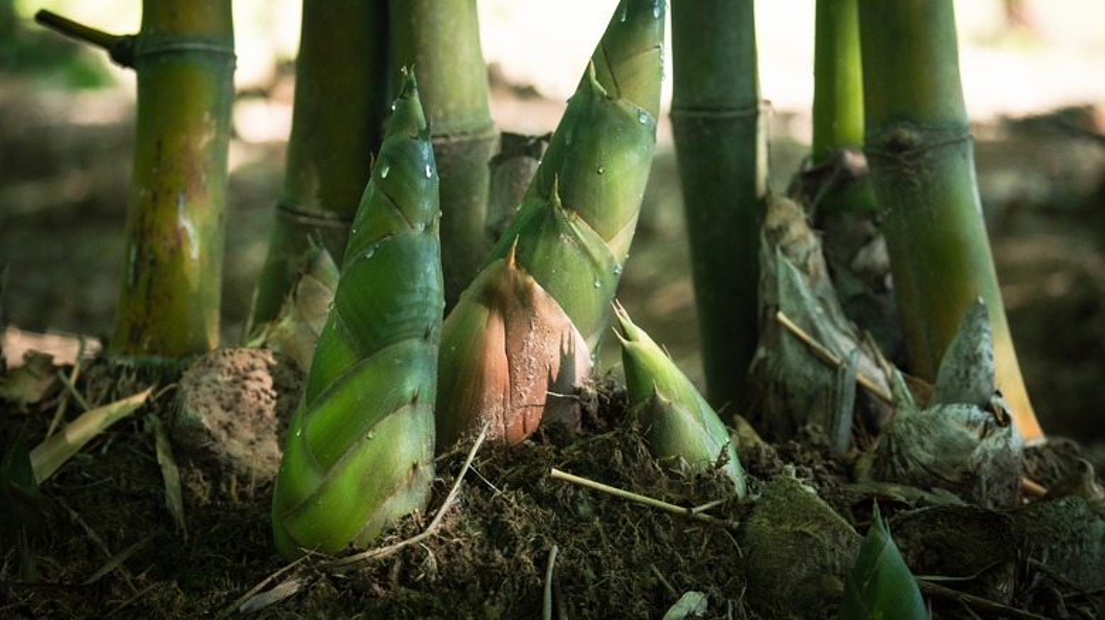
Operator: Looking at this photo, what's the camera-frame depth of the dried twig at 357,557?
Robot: ~90.3 cm
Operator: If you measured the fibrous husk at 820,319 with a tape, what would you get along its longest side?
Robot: ~15.0 cm
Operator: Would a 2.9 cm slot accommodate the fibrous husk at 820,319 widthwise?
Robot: no
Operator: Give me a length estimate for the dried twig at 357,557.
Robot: ~15.4 cm
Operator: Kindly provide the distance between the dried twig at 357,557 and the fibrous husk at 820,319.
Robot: ~42.5 cm
